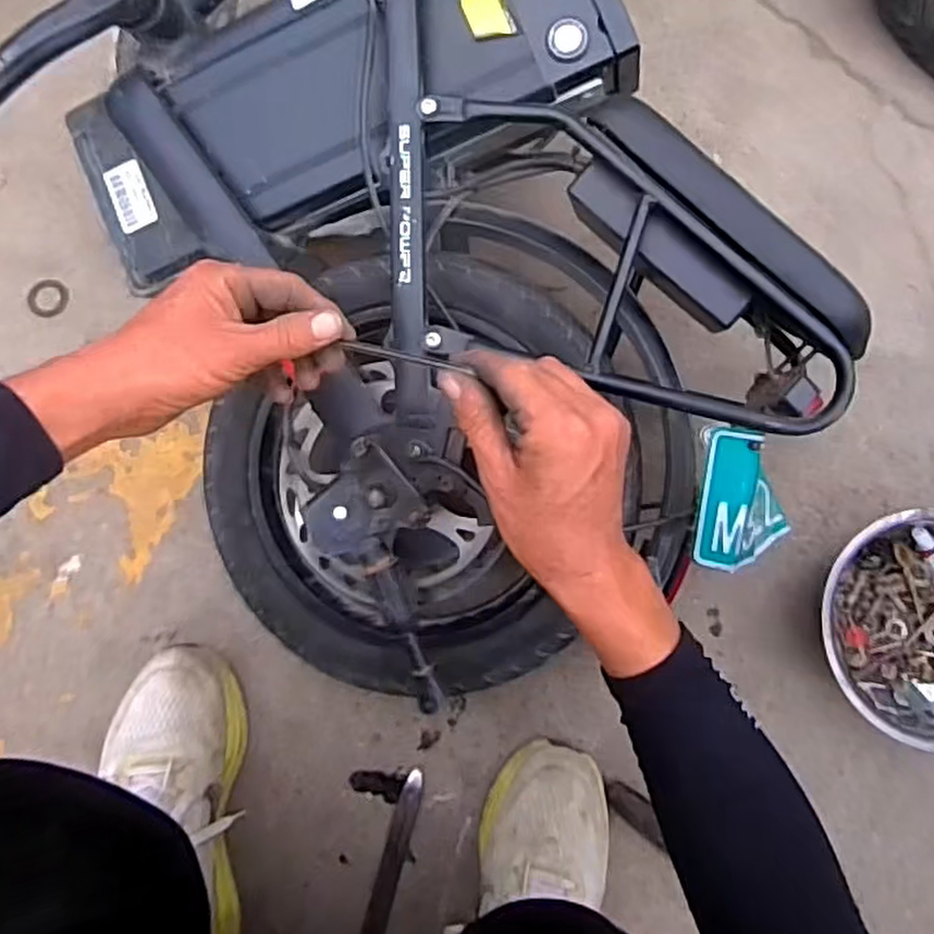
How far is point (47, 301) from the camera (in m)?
0.70
